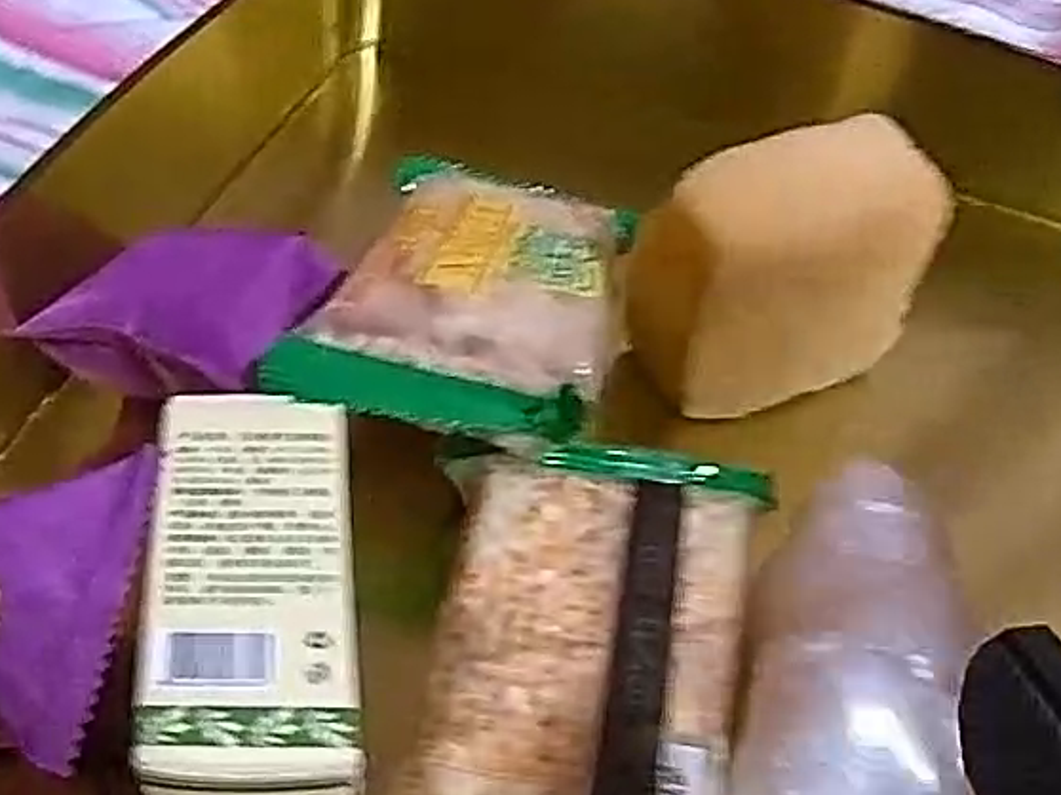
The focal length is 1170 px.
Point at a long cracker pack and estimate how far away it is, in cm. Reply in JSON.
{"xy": [575, 710], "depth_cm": 15.9}
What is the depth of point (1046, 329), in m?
0.287
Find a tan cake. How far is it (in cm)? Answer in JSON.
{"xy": [793, 291], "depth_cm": 22.9}
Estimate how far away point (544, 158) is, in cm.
31.9
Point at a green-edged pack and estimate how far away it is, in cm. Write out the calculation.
Pixel: (480, 291)
Endpoints: (349, 274), (621, 336)
Apparent size = sqrt((621 - 349)^2 + (336 - 274)^2) = 279 px
Actual size: about 5.3 cm
Distance = focal length * actual size / apparent size = 1170 * 5.3 / 279 = 22.2 cm
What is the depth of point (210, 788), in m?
0.142
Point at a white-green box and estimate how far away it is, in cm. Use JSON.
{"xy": [251, 634], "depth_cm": 15.7}
